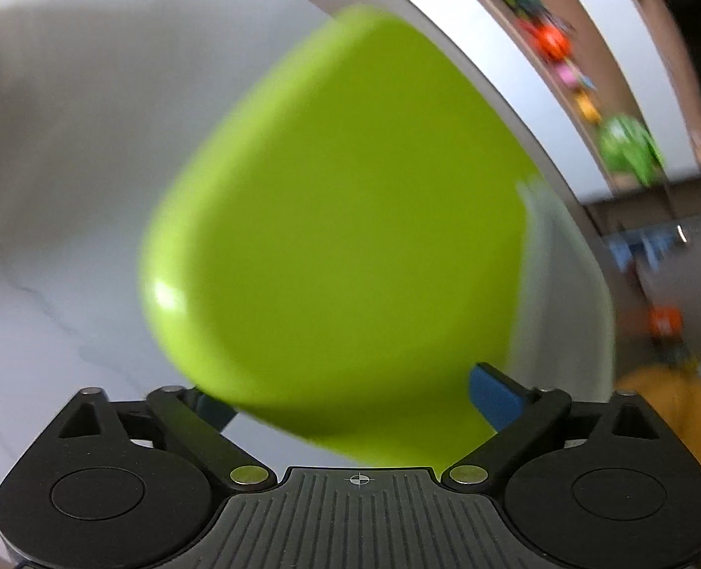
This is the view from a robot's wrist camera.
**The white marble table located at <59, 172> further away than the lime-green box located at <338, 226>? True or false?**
True

